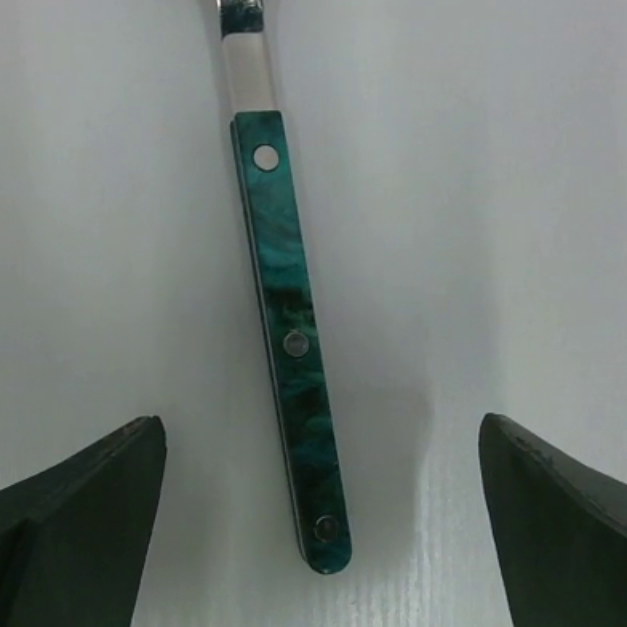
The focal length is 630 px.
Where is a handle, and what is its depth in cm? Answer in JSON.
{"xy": [259, 131], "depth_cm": 15.1}
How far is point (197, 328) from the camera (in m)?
0.15
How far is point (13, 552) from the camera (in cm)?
7.9
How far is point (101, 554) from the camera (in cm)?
11.0
